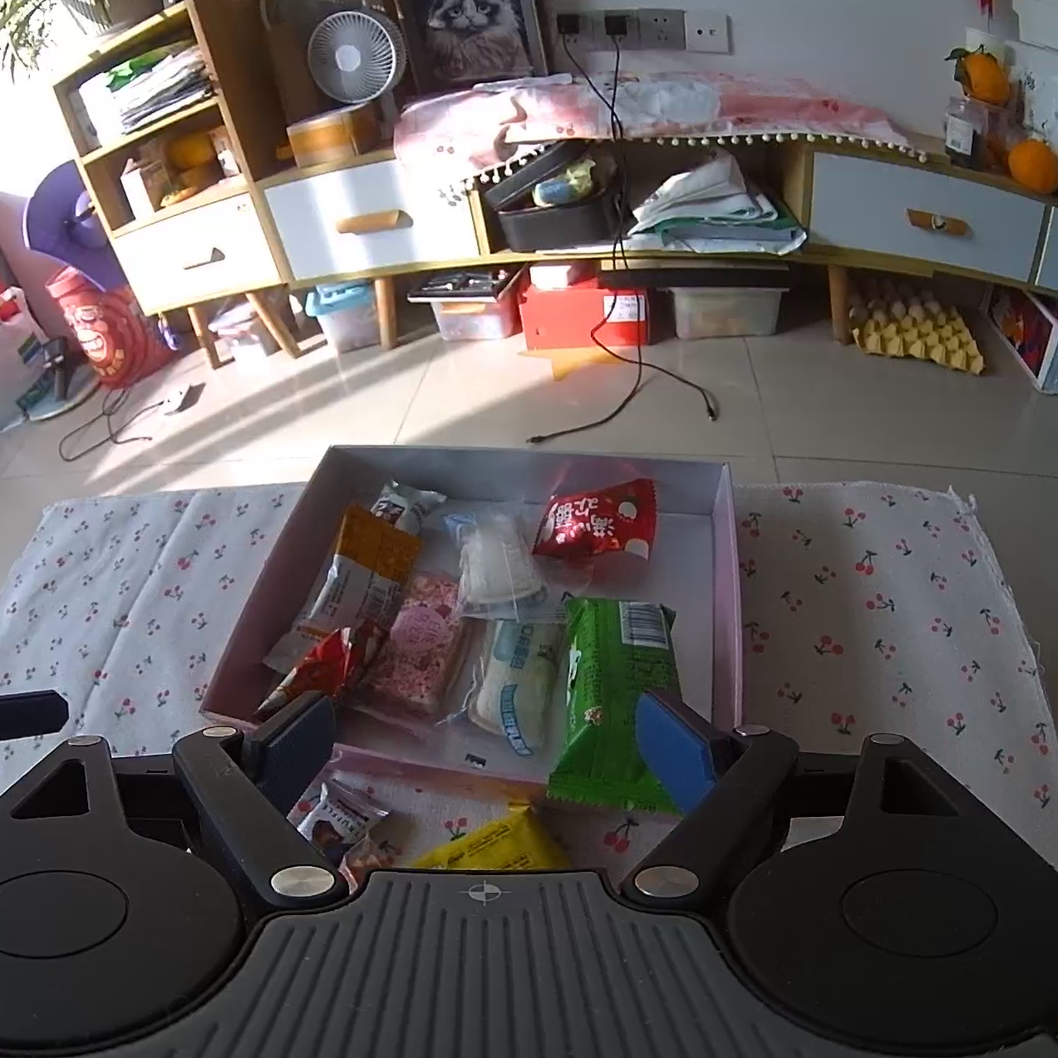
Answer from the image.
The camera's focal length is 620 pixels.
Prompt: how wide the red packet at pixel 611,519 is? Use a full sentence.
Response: For the red packet at pixel 611,519, the width is 36 millimetres.

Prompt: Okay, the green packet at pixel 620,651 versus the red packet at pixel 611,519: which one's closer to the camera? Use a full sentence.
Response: Between the red packet at pixel 611,519 and the green packet at pixel 620,651, the nearer to the camera turns out to be the green packet.

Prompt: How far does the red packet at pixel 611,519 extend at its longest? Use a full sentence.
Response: The true length of the red packet at pixel 611,519, not its pixel size, is 65 millimetres.

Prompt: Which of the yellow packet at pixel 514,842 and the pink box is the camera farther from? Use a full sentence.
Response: Seen from the camera, of the yellow packet at pixel 514,842 and the pink box the further one is the pink box.

